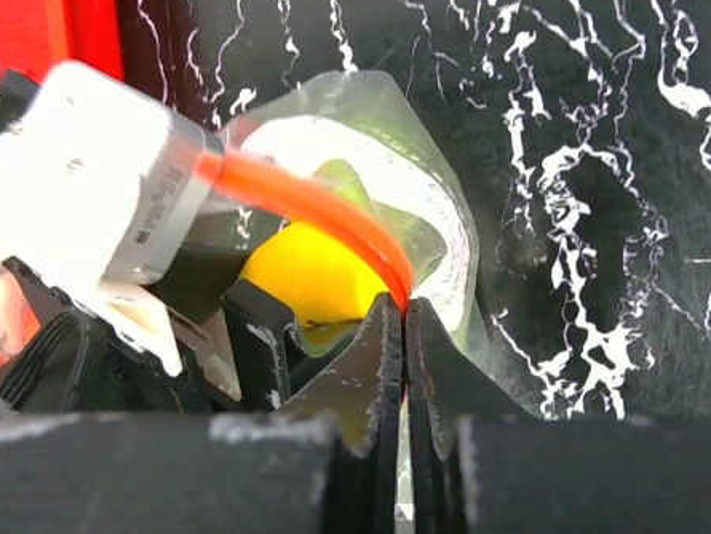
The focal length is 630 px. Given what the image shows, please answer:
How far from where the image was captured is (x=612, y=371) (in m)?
0.358

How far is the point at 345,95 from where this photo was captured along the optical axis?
40.1 centimetres

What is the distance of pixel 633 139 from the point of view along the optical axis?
1.154 ft

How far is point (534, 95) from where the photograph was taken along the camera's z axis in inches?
14.56

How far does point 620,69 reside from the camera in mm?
353

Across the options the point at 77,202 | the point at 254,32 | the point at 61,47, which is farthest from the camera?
the point at 254,32

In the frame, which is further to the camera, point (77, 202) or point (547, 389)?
point (547, 389)

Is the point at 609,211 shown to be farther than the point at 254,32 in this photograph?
No

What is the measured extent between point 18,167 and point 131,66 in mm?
353

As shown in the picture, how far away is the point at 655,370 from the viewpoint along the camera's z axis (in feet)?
1.151

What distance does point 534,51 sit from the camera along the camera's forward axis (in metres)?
0.369

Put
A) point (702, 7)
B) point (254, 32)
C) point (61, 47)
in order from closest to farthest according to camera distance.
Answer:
point (702, 7) < point (61, 47) < point (254, 32)

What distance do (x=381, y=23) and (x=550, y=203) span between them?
0.529 feet

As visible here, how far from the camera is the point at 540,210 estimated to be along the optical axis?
14.56 inches

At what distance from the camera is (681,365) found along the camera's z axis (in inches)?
13.62

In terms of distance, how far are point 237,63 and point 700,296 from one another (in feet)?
1.095

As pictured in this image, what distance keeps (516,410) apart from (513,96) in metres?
0.323

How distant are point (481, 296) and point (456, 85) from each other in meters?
0.133

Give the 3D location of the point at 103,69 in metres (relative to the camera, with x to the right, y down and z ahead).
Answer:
(-0.169, -0.133, 0.427)

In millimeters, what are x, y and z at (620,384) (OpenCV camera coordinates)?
(155, 69, 357)

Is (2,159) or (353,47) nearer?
(2,159)

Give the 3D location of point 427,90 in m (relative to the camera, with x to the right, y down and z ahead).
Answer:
(0.046, -0.113, 0.391)

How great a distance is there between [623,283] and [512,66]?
148 mm
